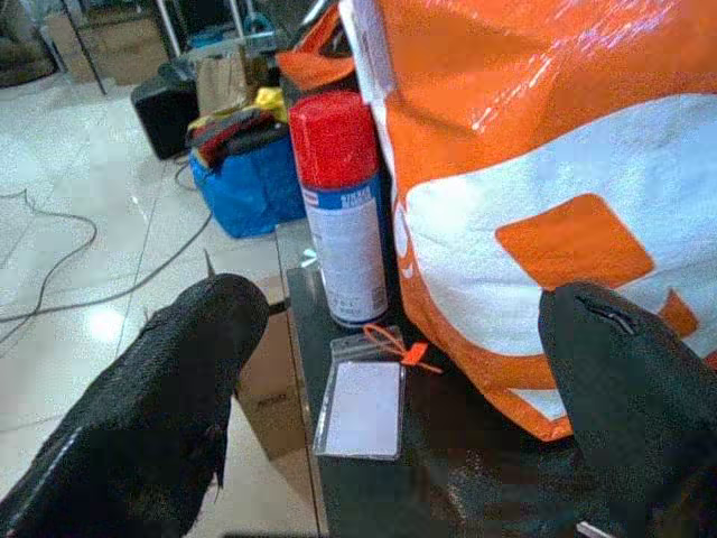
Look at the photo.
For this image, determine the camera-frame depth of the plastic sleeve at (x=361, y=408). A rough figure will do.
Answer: 34 cm.
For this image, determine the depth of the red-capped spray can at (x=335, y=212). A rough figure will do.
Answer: 32 cm.
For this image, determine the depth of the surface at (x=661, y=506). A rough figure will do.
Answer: 6 cm.
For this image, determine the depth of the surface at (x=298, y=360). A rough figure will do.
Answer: 39 cm.
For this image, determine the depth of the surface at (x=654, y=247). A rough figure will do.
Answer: 21 cm.
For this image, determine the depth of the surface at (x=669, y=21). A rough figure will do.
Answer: 16 cm.
